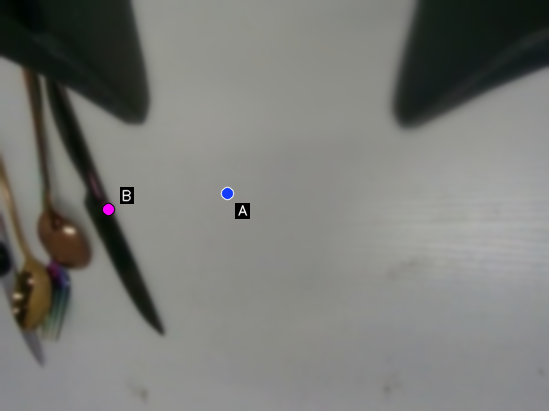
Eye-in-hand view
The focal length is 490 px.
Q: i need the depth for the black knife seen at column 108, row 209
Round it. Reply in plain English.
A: Maybe 36 cm.
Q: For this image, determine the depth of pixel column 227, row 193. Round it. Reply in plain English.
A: The depth is 34 cm.
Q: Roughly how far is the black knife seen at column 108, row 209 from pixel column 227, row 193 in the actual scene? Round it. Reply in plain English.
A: Roughly 10 cm.
